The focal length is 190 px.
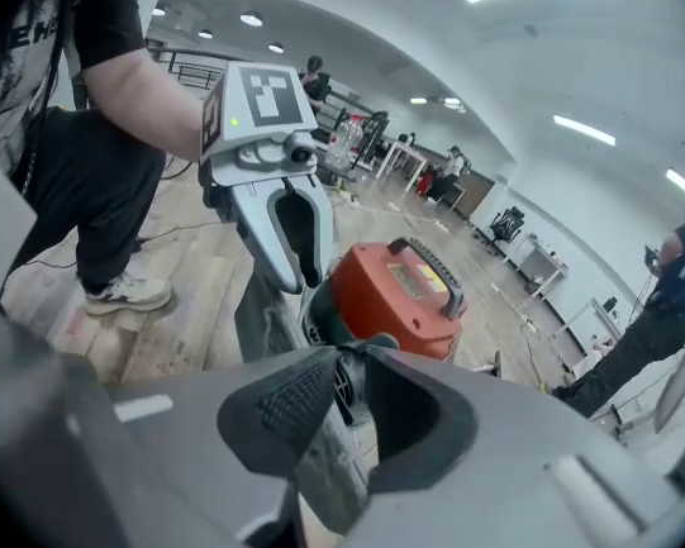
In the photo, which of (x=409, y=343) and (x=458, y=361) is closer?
(x=409, y=343)

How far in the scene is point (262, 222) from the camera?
0.474ft

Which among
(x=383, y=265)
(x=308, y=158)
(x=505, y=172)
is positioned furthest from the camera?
(x=505, y=172)

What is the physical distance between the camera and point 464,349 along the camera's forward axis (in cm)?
83.9

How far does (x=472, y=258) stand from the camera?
78.21 inches

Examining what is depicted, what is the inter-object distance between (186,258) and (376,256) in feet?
2.093

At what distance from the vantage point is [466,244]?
230.0 centimetres

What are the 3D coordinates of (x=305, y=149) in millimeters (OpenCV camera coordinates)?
(-34, -109, 148)

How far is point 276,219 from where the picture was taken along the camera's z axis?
15.5 centimetres

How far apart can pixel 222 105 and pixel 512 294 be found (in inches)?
106.56

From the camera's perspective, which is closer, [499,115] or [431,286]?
[431,286]

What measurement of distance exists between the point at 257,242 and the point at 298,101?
132mm

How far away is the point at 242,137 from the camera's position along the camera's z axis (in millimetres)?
110

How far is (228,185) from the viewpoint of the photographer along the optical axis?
0.127m

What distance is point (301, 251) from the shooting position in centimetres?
19.0

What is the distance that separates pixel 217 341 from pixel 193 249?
1.139ft

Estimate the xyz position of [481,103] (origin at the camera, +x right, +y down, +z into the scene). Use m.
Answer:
(2.308, -2.823, 1.977)
